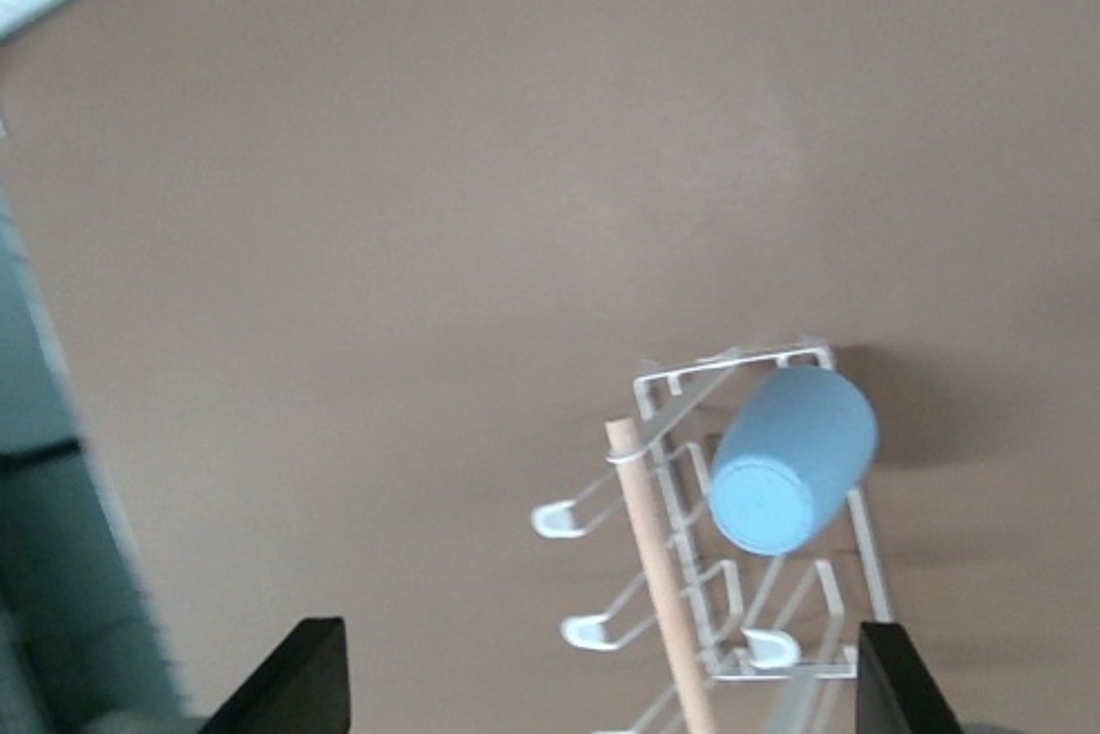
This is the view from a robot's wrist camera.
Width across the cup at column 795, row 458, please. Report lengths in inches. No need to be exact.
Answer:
3 inches
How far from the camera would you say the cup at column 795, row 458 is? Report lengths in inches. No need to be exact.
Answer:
16 inches
